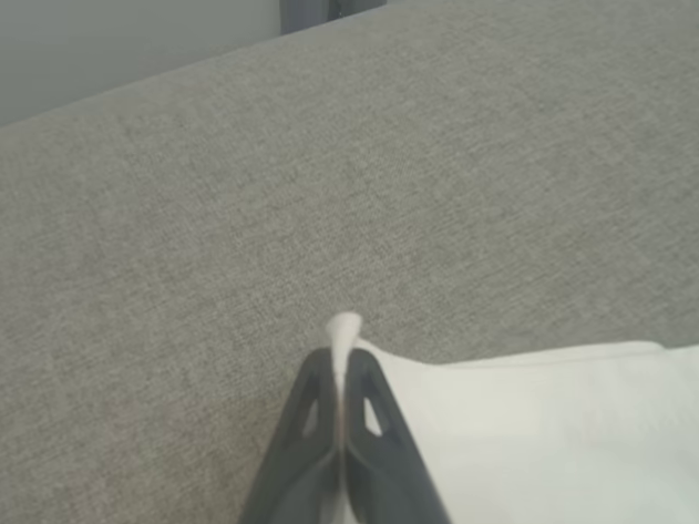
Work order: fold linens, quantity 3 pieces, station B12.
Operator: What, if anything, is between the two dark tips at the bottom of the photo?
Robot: a fold of white cloth
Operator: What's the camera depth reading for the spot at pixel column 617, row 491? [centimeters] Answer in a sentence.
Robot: The spot at pixel column 617, row 491 appears at a camera distance of 11.1cm.
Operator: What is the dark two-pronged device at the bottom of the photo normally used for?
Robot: gripping and picking things up
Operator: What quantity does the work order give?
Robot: 3 pieces
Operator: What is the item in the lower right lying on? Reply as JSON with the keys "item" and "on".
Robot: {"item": "white cloth", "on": "grey woven surface"}
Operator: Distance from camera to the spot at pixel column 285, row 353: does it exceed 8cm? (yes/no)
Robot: yes
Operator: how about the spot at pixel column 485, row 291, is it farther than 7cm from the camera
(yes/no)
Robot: yes
